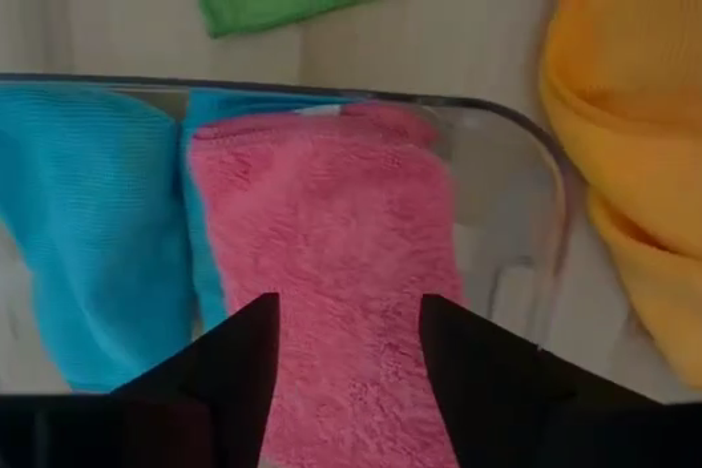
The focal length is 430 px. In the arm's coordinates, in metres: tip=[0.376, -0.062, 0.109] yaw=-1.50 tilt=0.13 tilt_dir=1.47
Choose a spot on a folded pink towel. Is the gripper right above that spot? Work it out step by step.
Folded pink towel: pixel (337, 253)
Spot straight below the gripper: (364, 272)
Offset right in the picture ≈ -0.010 m
Offset up in the picture ≈ 0.005 m
Picture right, in the arm's axes = (cos(yaw), sin(yaw)) = (cos(-1.50), sin(-1.50)) = (0.071, -0.997)
Picture up, in the arm's axes = (-sin(yaw), cos(yaw)) = (0.997, 0.071)
Move = offset right × picture right + offset up × picture up = -0.010 × (0.071, -0.997) + 0.005 × (0.997, 0.071) = (0.004, 0.010) m
New position = tip + move = (0.376, -0.062) + (0.004, 0.010) = (0.380, -0.052) m
Length of the move = √(0.004² + 0.010²) = 0.011 m
Lined up (within 0.02 m)? 0.011 < 0.02, so yes
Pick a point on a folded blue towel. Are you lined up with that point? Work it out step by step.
Folded blue towel: pixel (65, 200)
Spot straight below the gripper: (364, 272)
Offset right in the picture ≈ -0.122 m
Offset up in the picture ≈ 0.015 m
Picture right, in the arm's axes = (cos(yaw), sin(yaw)) = (cos(-1.50), sin(-1.50)) = (0.071, -0.997)
Picture up, in the arm's axes = (-sin(yaw), cos(yaw)) = (0.997, 0.071)
Move = offset right × picture right + offset up × picture up = -0.122 × (0.071, -0.997) + 0.015 × (0.997, 0.071) = (0.006, 0.123) m
New position = tip + move = (0.376, -0.062) + (0.006, 0.123) = (0.382, 0.061) m
Length of the move = √(0.006² + 0.123²) = 0.123 m
Lined up (within 0.02 m)? 0.123 ≥ 0.02, so no
